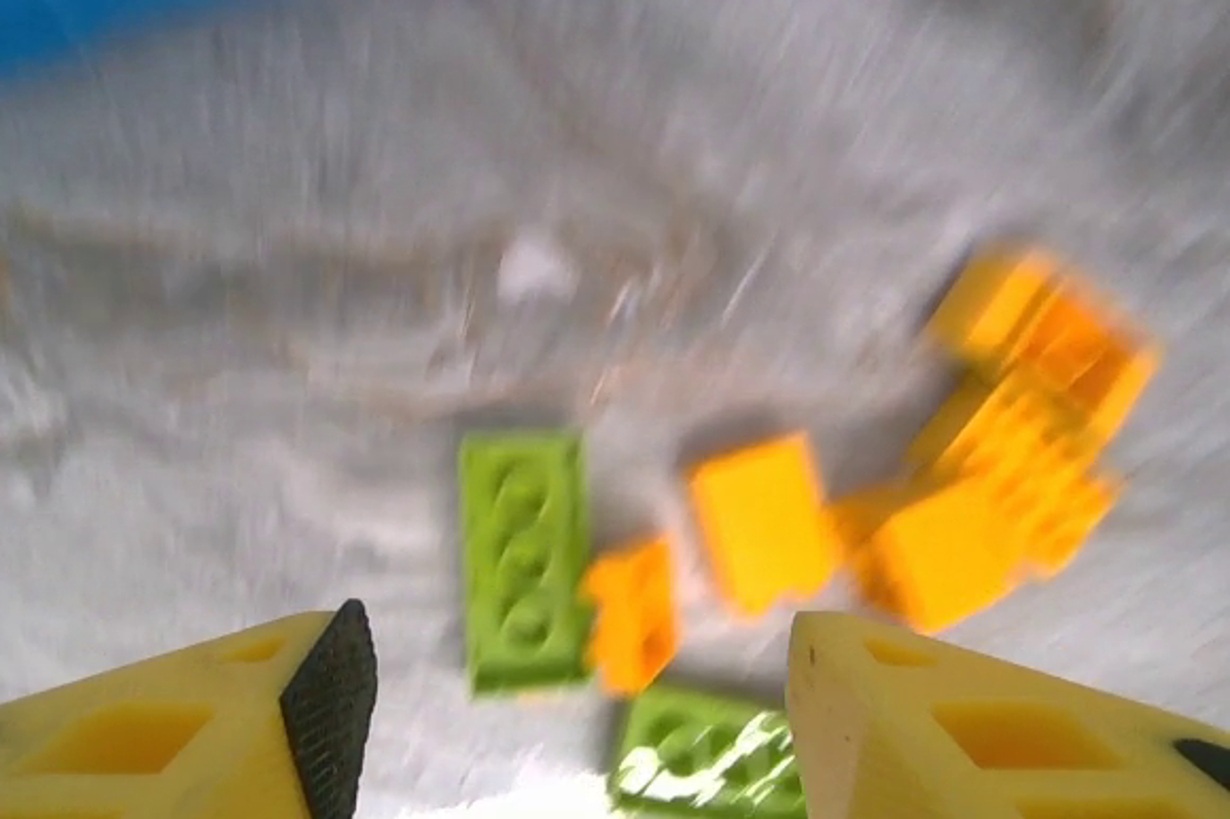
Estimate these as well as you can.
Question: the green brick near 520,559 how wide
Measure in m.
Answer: 0.032 m or so.

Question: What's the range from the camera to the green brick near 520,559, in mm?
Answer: Approximately 210 mm.

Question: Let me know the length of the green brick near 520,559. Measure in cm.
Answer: I'd put the green brick near 520,559 at 6.5 cm.

